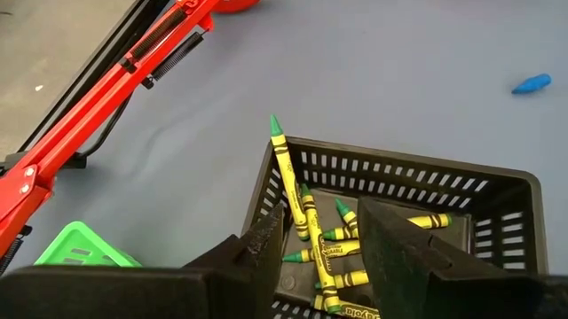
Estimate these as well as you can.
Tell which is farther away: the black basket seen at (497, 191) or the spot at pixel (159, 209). the spot at pixel (159, 209)
